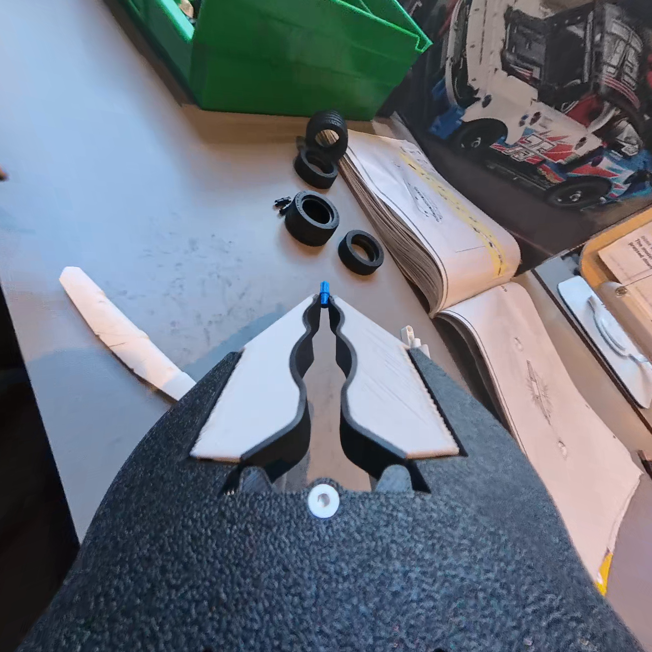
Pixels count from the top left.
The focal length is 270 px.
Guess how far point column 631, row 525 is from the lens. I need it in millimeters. 277 mm
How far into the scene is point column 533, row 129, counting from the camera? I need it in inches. 13.4 in
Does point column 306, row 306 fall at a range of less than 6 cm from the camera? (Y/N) N
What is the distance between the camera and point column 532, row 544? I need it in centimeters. 4.9 cm
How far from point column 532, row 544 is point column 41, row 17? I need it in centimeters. 40.7 cm
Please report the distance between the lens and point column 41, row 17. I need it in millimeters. 208 mm
